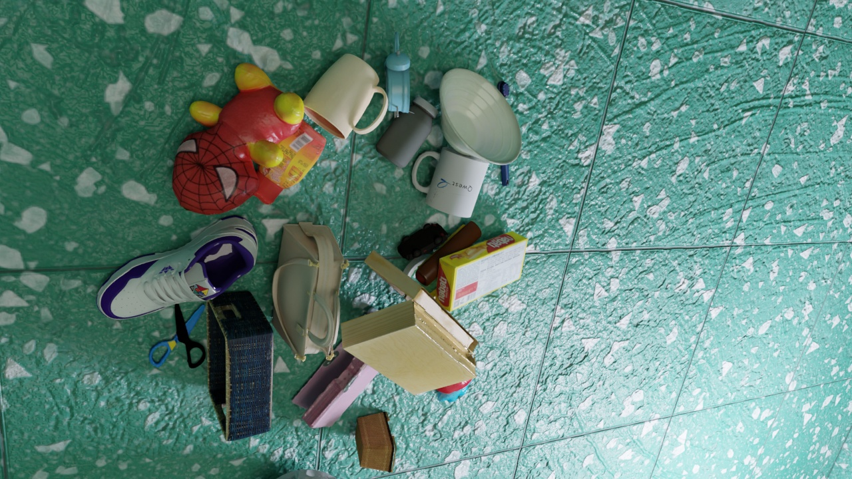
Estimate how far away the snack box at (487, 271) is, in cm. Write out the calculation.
Opposite edges: (436, 289), (525, 251)
True size ≈ 17.6 cm
Size in the image = √((525 − 436)² + (289 − 251)²) = 97 px
Focal length ≈ 610 px
Distance from the camera = focal length × true size / size in the image = 610 × 17.6 / 97 = 110.7 cm
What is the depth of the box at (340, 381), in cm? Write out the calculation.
Opposite edges: (357, 358), (304, 421)
True size ≈ 15.0 cm
Size in the image = √((357 − 304)² + (421 − 358)²) = 82 px
Distance from the camera = focal length × true size / size in the image = 610 × 15.0 / 82 = 111.6 cm
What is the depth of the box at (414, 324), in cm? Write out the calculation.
Opposite edges: (365, 261), (477, 343)
True size ≈ 22.8 cm
Size in the image = √((477 − 365)² + (343 − 261)²) = 139 px
Distance from the camera = focal length × true size / size in the image = 610 × 22.8 / 139 = 100.1 cm
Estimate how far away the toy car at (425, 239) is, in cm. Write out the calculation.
Opposite edges: (399, 254), (444, 228)
True size ≈ 9.0 cm
Size in the image = √((444 − 399)² + (254 − 228)²) = 52 px
Distance from the camera = focal length × true size / size in the image = 610 × 9.0 / 52 = 105.6 cm
